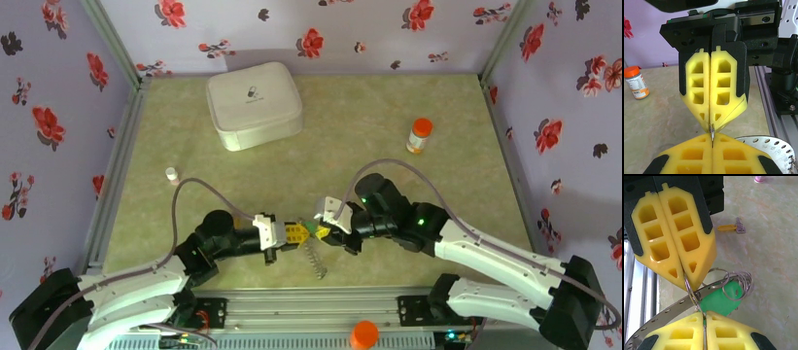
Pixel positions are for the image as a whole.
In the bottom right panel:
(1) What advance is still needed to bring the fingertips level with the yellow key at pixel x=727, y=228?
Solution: Approx. 27.7 cm.
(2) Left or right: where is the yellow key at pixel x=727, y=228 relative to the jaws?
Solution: Right.
